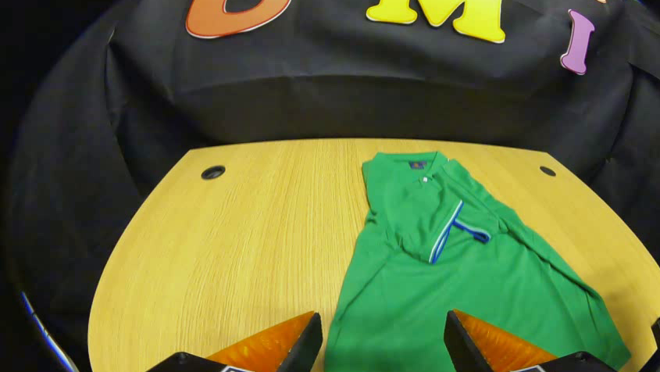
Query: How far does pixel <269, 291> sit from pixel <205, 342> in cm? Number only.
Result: 9.9
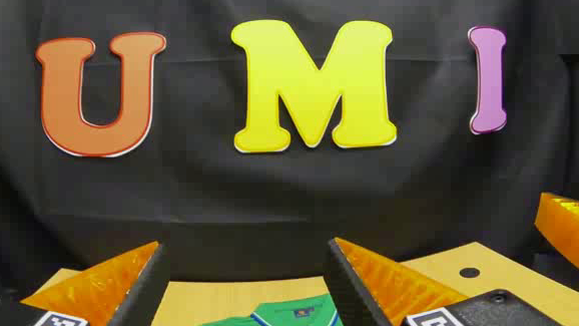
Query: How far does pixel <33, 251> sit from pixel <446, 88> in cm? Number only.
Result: 106.0
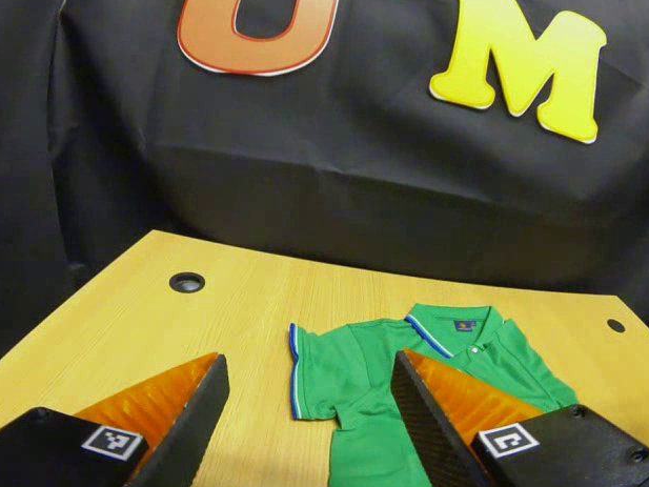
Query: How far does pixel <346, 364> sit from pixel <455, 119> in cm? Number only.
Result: 42.2
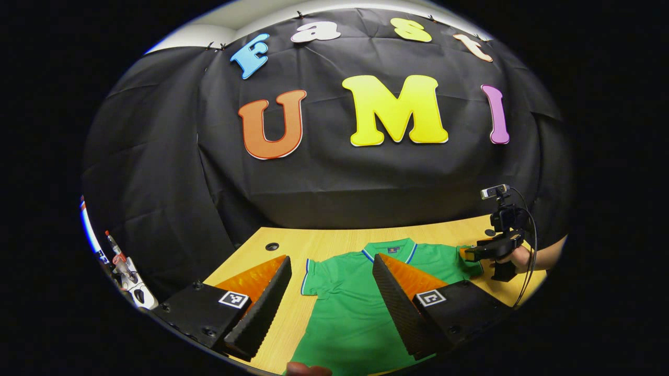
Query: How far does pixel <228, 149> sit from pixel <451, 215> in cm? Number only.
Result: 96.5
